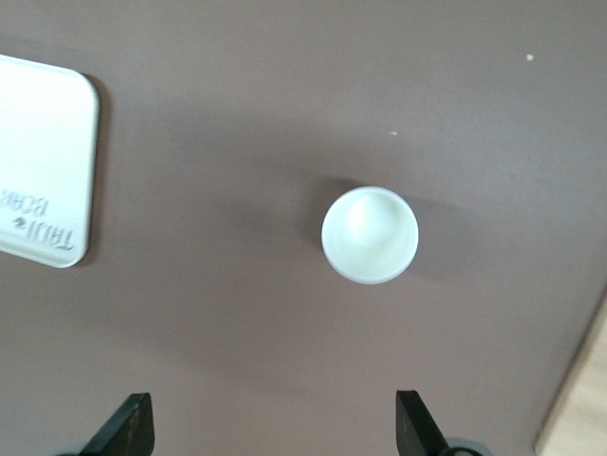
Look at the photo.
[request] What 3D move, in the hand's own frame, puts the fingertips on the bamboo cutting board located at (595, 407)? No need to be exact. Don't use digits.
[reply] Right two hundred ninety millimetres; down one hundred fifteen millimetres; forward two hundred six millimetres
